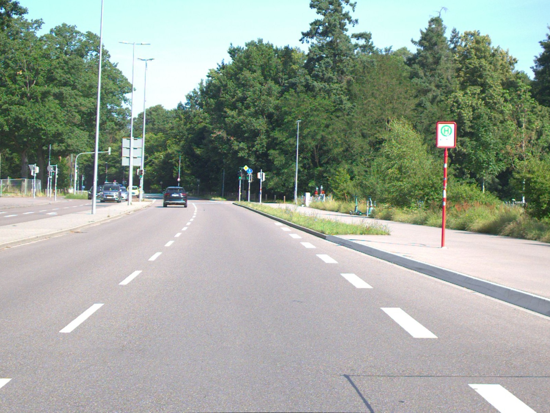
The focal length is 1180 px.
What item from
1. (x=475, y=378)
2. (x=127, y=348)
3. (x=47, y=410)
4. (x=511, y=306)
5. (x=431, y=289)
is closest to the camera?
(x=47, y=410)

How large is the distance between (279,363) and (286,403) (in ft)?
6.08

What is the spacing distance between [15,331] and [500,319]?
5.81 meters

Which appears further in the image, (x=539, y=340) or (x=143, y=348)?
(x=539, y=340)

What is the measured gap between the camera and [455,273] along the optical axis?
795 inches

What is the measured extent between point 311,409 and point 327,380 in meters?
1.35

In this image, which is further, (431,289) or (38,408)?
(431,289)

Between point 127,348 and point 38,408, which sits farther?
point 127,348

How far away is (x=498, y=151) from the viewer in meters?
60.8

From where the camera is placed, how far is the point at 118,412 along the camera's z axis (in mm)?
8115

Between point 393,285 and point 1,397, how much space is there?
11.2m

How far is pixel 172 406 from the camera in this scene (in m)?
8.26

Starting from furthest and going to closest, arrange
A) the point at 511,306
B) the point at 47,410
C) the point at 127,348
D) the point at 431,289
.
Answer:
1. the point at 431,289
2. the point at 511,306
3. the point at 127,348
4. the point at 47,410

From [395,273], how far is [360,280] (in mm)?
1944

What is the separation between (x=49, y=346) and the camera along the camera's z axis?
11284 mm

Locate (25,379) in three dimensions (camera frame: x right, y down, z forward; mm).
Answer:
(-1991, 1375, 9420)

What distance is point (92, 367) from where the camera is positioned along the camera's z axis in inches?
398

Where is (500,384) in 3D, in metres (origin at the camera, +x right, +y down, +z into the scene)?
(1.80, 1.42, 9.45)

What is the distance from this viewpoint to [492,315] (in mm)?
14831

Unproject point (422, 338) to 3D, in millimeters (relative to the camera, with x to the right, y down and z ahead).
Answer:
(1553, 1377, 12398)

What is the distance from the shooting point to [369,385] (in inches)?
372

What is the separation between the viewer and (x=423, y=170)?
65432 millimetres

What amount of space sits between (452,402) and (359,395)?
71 cm
